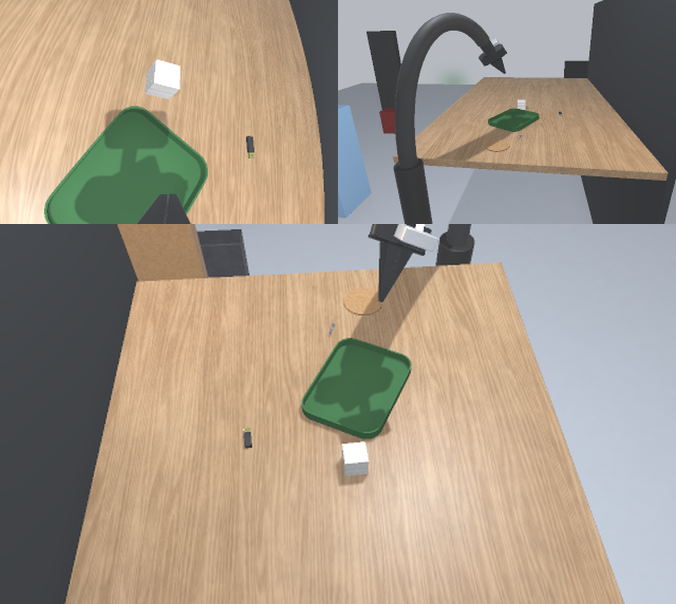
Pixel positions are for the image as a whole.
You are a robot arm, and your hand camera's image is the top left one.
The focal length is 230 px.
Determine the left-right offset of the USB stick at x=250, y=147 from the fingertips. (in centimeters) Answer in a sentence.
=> Measured sideways from the fingers, the position of the USB stick at x=250, y=147 is 13.9cm to the right.
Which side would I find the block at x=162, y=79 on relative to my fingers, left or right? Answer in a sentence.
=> From the hand's current position, the block at x=162, y=79 is to the left.
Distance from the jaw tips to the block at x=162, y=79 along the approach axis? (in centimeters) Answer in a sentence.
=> The approach-axis offset between the TCP and the block at x=162, y=79 is 26.4cm.
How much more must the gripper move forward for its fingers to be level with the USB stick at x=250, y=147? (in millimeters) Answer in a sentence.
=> The axial distance from the jaws to the USB stick at x=250, y=147 is 318mm.
